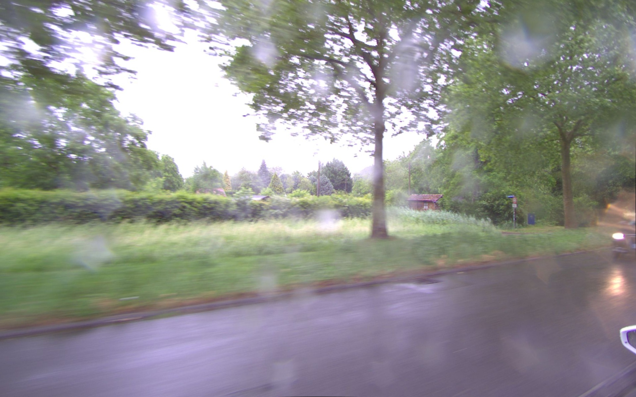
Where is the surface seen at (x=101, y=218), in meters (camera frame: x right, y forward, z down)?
(-12.33, 18.35, 0.97)

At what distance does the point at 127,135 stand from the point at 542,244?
2687 cm

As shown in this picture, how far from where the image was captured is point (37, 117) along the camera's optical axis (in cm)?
1800

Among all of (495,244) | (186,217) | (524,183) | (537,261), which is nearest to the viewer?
(537,261)

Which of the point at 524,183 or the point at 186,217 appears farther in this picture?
the point at 524,183

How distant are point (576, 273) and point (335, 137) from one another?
13.5m

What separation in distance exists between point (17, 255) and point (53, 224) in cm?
568

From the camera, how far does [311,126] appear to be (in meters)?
14.5

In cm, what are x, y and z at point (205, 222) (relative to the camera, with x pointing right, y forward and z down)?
(-780, 2213, 144)

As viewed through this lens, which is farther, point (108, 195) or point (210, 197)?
point (210, 197)

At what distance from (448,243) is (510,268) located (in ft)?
6.99

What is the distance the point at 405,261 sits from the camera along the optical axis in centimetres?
729

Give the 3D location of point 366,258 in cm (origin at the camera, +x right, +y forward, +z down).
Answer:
(101, 720, 122)

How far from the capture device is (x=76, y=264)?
11.6 meters

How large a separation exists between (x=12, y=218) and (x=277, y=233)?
527 inches

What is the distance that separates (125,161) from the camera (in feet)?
73.2

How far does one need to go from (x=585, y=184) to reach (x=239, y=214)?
4298cm

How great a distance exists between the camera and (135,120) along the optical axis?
24.5 meters

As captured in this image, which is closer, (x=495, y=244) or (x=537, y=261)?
(x=537, y=261)

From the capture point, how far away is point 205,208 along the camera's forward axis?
21738 millimetres

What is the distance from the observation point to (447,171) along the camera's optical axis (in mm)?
36936

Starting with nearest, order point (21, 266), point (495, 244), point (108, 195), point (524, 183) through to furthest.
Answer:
point (495, 244), point (21, 266), point (108, 195), point (524, 183)

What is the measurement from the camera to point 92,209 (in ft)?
60.0
